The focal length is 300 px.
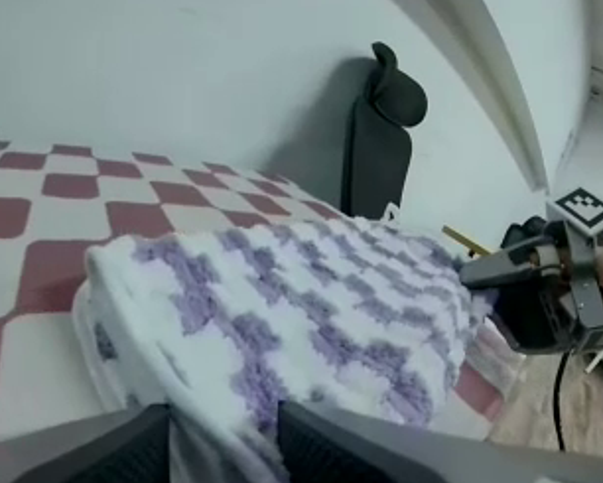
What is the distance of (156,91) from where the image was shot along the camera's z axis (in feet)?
1.622

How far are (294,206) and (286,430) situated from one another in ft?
1.464

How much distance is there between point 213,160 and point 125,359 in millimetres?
606

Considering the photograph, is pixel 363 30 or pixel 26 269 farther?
pixel 363 30

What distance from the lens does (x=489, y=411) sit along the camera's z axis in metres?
0.216

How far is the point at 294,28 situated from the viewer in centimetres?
61.6

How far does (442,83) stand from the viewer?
3.553 feet

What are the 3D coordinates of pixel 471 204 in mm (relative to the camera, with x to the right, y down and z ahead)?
(1141, -252, 1947)

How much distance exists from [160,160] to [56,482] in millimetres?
535

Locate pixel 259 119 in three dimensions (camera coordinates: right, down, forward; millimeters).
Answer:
(-92, -290, 676)

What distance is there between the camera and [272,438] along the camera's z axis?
0.346 ft

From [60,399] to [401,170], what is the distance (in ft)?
3.382

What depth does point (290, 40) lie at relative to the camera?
0.625 metres

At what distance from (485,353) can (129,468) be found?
13.88 inches

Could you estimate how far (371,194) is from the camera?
31.18 inches

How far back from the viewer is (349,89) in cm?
80.7

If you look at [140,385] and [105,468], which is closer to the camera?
[105,468]

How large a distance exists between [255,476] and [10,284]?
0.583ft

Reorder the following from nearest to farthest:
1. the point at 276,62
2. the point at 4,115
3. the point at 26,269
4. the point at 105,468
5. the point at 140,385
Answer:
the point at 105,468 → the point at 140,385 → the point at 26,269 → the point at 4,115 → the point at 276,62

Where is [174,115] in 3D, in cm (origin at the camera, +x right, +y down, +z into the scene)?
(-24.7, -26.2, 54.1)

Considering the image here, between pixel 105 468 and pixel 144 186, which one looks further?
pixel 144 186

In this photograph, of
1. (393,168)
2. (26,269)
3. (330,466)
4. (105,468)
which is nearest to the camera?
(105,468)

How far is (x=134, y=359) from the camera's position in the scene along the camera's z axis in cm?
10.4
